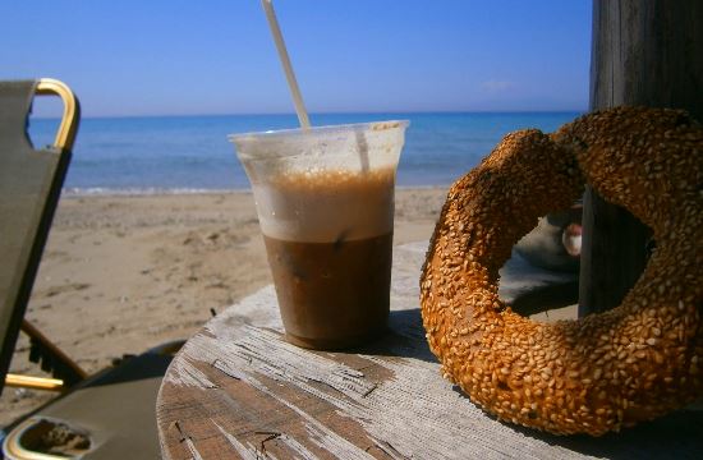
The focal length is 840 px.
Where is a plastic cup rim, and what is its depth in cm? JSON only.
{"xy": [318, 129], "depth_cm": 41.9}
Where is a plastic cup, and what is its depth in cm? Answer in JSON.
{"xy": [326, 226], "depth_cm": 43.7}
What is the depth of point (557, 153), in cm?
40.7
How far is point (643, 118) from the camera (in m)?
0.38
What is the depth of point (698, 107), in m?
0.39
